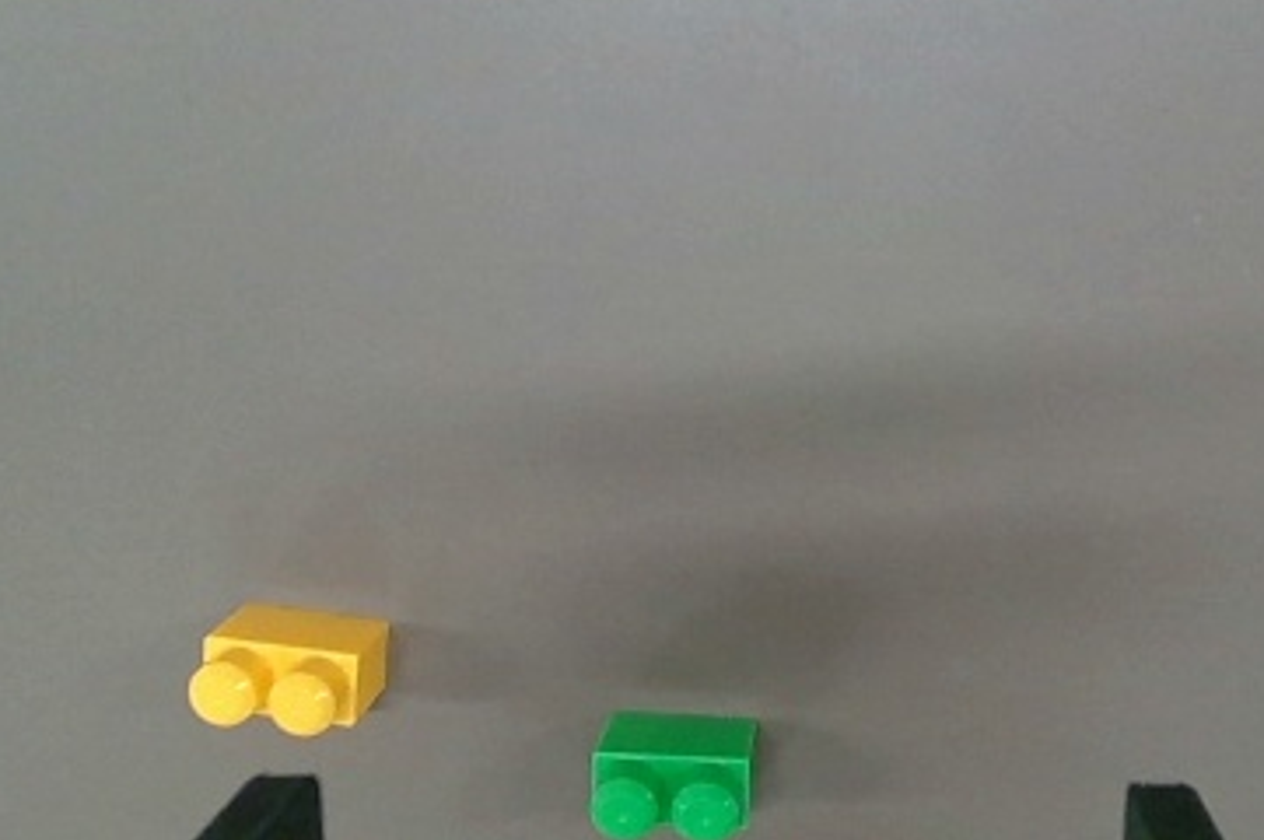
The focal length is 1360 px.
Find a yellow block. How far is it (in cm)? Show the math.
Position in the image: (292, 670)
Opposite edges: (200, 660), (388, 683)
Apparent size = √((388 − 200)² + (683 − 660)²) = 189 px
True size ≈ 7.3 cm
Distance from the camera = focal length × true size ÷ apparent size = 1360 × 7.3 ÷ 189 = 52.5 cm
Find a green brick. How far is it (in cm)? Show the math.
Position in the image: (677, 778)
Opposite edges: (589, 774), (753, 782)
Apparent size = √((753 − 589)² + (782 − 774)²) = 164 px
True size ≈ 6.5 cm
Distance from the camera = focal length × true size ÷ apparent size = 1360 × 6.5 ÷ 164 = 53.9 cm
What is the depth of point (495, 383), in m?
0.556
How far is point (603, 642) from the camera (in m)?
0.573
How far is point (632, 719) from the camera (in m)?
0.574
